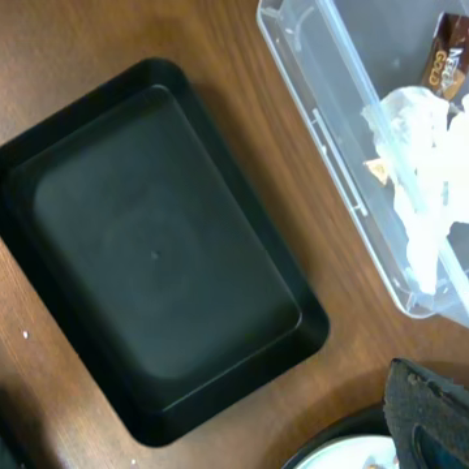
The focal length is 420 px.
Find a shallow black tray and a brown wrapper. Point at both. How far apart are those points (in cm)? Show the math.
Shallow black tray: pixel (113, 194), depth ~ 36.2 cm
Brown wrapper: pixel (459, 30), depth ~ 35.4 cm
Offset across the image ~ 32.4 cm
Depth offset = 36.2 - 35.4 = 0.8 cm
Distance = sqrt(offset across the image**2 + depth offset**2) = sqrt(32.4**2 + 0.8**2) = 32.4 cm
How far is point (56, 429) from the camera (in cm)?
37.1
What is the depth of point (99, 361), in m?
0.366
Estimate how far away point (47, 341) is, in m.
0.365
